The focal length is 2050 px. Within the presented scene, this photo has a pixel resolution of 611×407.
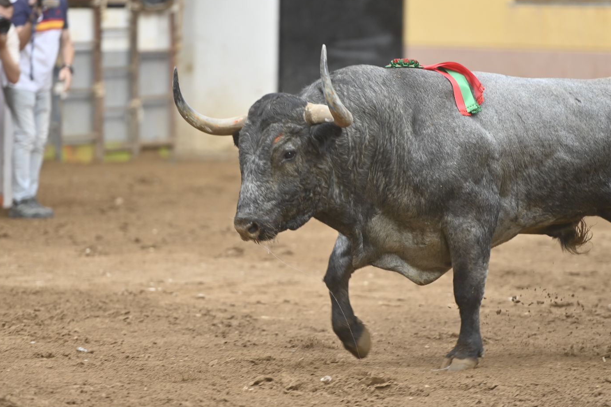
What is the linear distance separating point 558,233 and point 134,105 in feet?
50.9

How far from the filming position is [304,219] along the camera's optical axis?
10157 mm

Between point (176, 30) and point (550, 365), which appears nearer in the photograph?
point (550, 365)

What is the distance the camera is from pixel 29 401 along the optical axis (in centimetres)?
912

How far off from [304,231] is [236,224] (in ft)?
33.3

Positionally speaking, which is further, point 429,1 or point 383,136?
point 429,1

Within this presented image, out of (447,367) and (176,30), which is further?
(176,30)

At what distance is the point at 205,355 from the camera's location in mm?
11147

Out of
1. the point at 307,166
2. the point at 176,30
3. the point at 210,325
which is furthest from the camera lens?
the point at 176,30

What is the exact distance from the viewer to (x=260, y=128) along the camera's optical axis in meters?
9.88

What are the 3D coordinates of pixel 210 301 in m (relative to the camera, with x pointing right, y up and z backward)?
(-0.65, -0.67, -14.04)

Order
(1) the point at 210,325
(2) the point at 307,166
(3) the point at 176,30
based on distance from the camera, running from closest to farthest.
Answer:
1. (2) the point at 307,166
2. (1) the point at 210,325
3. (3) the point at 176,30

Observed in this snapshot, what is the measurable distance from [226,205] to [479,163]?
39.0 feet

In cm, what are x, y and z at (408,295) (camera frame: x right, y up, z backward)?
(75, -67, -1492)

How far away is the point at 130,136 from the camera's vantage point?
89.5ft

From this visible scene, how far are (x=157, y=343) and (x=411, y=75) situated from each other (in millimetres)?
2184

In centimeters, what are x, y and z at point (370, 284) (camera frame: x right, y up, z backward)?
(50, -62, -1573)

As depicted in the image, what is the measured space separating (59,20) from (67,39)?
253mm

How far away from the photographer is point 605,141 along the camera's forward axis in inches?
439

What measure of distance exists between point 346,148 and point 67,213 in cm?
1049

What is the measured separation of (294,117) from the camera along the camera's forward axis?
9921 mm

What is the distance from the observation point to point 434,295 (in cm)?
1497

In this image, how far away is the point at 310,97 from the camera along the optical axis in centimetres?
1039
